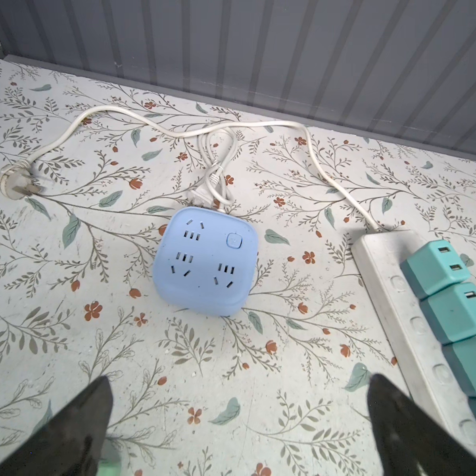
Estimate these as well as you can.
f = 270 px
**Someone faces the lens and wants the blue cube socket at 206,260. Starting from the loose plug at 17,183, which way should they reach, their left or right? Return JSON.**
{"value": "left"}

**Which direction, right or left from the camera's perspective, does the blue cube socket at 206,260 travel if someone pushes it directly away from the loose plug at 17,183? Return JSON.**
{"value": "right"}

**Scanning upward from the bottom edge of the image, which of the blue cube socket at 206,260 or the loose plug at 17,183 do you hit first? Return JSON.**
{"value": "the blue cube socket"}

